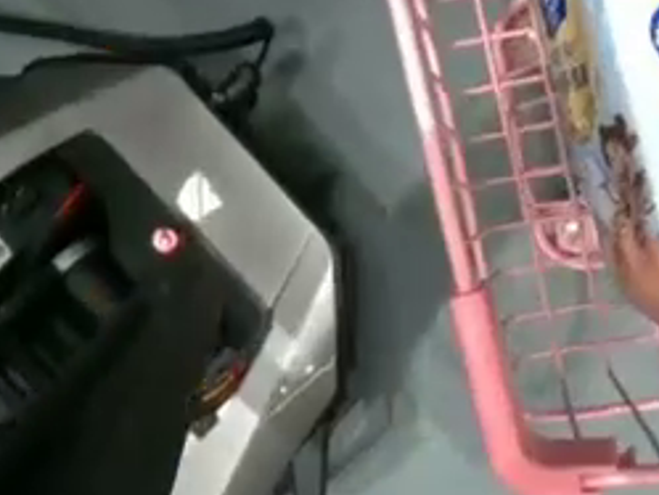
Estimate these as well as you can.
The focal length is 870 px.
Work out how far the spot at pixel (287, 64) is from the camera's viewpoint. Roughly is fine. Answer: About 105 cm
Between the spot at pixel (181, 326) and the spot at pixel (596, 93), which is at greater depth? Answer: The spot at pixel (596, 93)
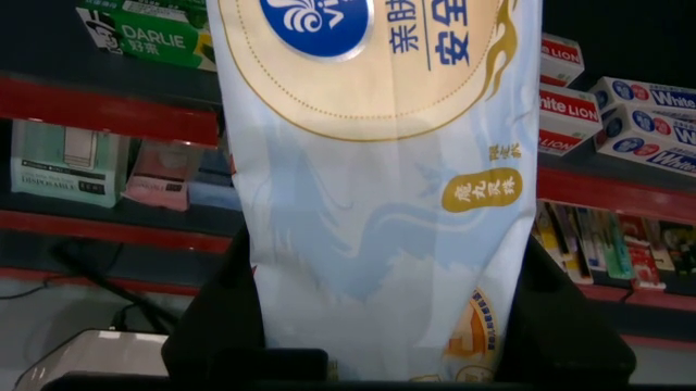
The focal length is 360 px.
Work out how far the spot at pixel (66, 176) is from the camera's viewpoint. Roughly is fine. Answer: About 66 cm
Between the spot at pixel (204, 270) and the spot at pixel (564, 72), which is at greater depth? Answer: The spot at pixel (204, 270)
